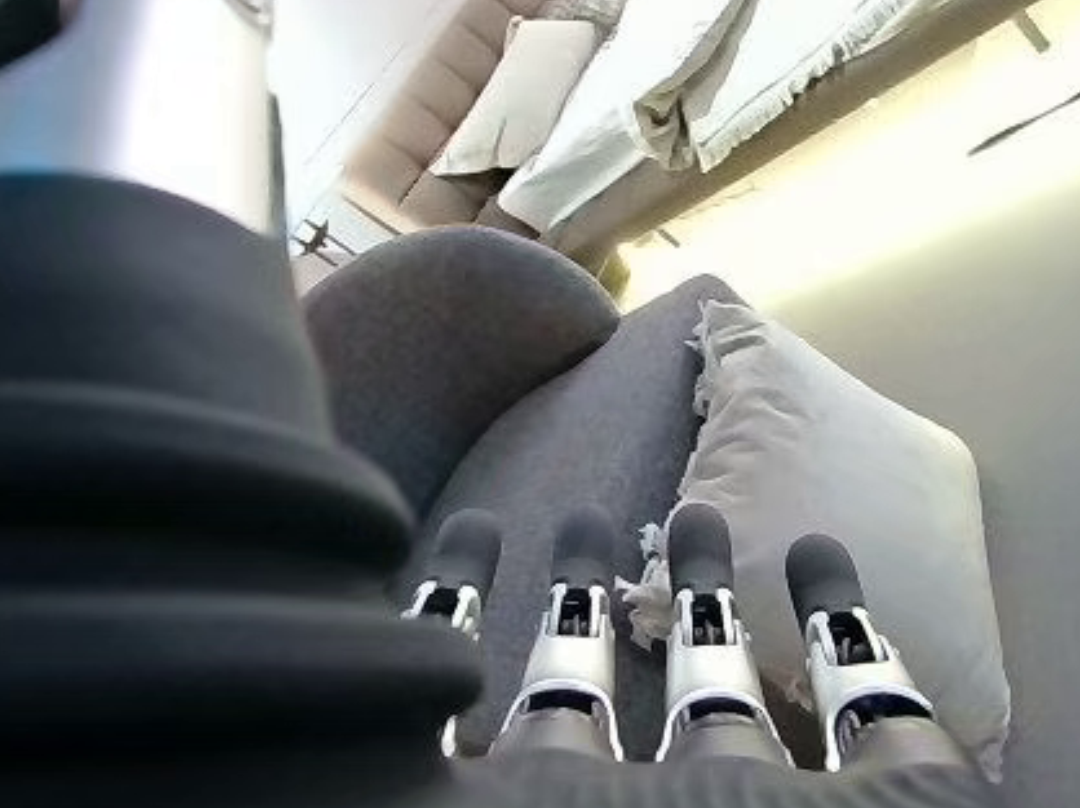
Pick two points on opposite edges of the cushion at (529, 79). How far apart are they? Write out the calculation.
Actual size ≈ 60.5 cm
Edges: (480, 170), (561, 21)
Size in the image = √((561 − 480)² + (170 − 21)²) = 170 px
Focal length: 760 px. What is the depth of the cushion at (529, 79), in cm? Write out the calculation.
Depth = focal length × actual size / size in the image = 760 × 60.5 / 170 = 270.5 cm
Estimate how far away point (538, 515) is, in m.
0.963
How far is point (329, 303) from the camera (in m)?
1.222
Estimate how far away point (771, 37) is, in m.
1.541
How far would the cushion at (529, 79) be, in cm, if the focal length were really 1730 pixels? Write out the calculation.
Depth = focal length × actual size / size in the image = 1730 × 60.5 / 170 = 615.7 cm
